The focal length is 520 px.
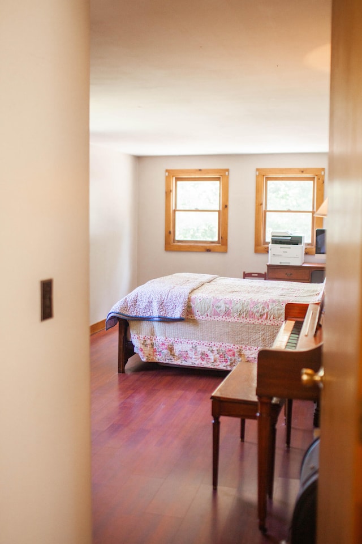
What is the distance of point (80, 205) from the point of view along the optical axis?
186 cm

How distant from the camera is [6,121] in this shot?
1.38 metres

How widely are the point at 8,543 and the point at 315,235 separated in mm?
6507

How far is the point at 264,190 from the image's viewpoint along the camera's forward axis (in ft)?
24.6

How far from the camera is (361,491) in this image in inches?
35.5

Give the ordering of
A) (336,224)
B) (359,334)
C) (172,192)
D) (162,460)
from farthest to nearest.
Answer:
(172,192) → (162,460) → (336,224) → (359,334)

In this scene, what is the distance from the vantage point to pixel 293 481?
2.85m

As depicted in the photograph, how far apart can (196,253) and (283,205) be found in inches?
57.0

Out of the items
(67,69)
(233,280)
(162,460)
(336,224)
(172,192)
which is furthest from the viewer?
(172,192)

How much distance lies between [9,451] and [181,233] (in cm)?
663

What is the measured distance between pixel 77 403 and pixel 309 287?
13.0ft

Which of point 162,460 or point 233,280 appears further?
point 233,280

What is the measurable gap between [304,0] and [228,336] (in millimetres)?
2949

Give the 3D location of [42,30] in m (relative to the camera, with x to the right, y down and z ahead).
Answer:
(-0.41, -0.72, 1.55)

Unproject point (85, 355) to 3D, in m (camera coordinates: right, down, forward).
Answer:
(-0.36, 0.31, 1.94)

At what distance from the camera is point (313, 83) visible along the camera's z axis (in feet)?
12.0

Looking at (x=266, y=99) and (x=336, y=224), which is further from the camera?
(x=266, y=99)

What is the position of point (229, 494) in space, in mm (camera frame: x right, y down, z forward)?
(252, 1159, 2703)

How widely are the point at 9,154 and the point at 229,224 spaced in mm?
6380

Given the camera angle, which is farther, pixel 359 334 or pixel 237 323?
pixel 237 323

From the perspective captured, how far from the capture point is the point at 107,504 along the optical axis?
102 inches

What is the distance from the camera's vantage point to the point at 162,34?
2.75 metres

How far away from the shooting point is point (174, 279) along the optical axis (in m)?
5.51
